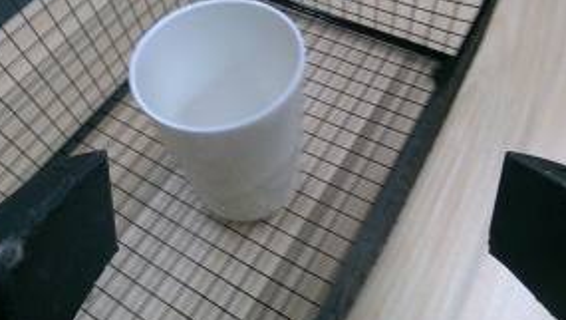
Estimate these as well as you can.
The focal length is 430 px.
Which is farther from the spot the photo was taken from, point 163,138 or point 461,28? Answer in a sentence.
Of point 163,138 and point 461,28, the one sitting further away is point 461,28.
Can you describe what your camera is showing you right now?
I see a white cup inside a black wire mesh basket, which rests on a light wood-grain surface. The dark tips of my gripper show at the left and right edges of the view, and they are spread apart with nothing held between them.
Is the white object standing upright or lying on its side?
Standing upright.
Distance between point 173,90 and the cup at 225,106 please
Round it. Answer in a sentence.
Between point 173,90 and the cup at 225,106, the distance is 4 cm.
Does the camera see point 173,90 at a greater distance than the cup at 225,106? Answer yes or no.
no
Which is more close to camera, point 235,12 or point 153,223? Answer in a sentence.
Checking point 235,12 against point 153,223, the one with less depth is point 235,12.
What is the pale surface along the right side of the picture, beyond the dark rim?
It is a light surface with a wood-grain look.
